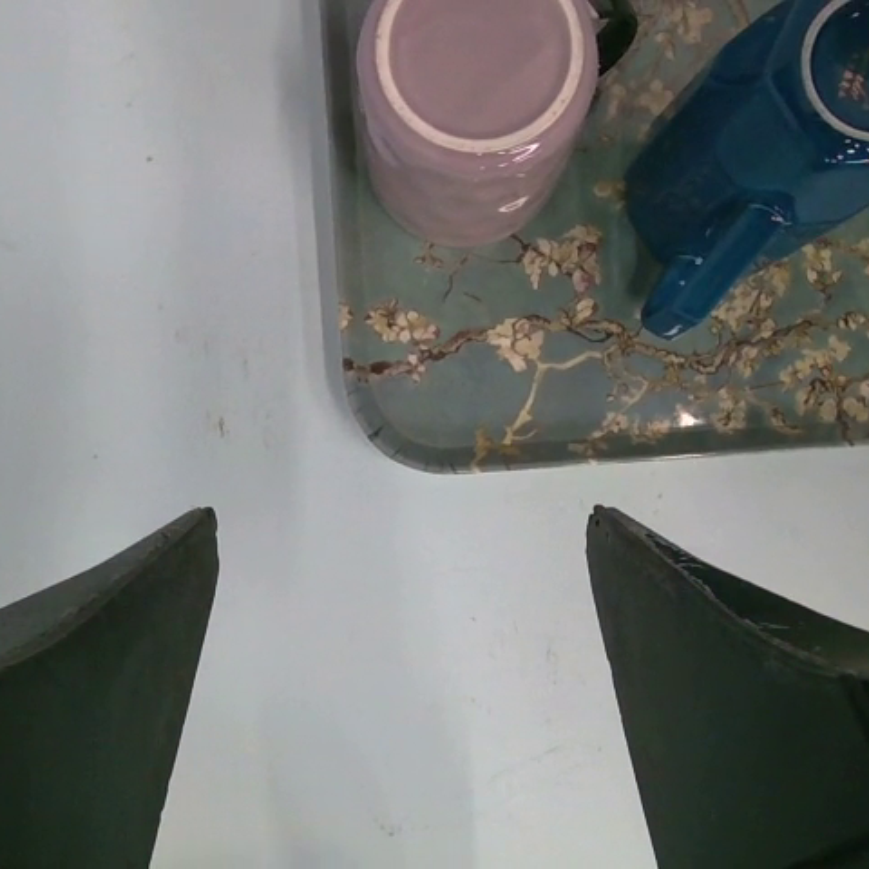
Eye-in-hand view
1. Scanning the camera image from right to left, does the blue mug show up later than the gripper? Answer in JSON.
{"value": "no"}
2. With x increasing rightward, is the step dx from the image centre to the blue mug positive? Answer in JSON.
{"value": "yes"}
